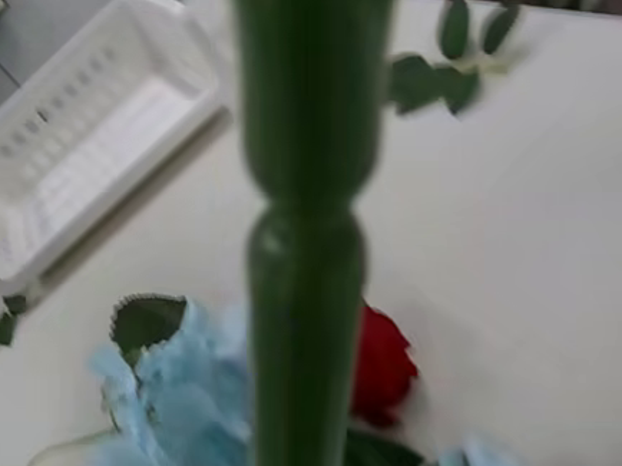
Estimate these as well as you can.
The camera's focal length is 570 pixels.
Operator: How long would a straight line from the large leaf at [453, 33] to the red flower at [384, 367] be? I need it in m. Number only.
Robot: 0.314
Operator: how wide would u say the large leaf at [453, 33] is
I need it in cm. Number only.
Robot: 2.5
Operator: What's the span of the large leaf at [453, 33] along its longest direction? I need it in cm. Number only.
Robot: 5.0
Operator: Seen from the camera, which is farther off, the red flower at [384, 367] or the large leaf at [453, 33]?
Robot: large leaf
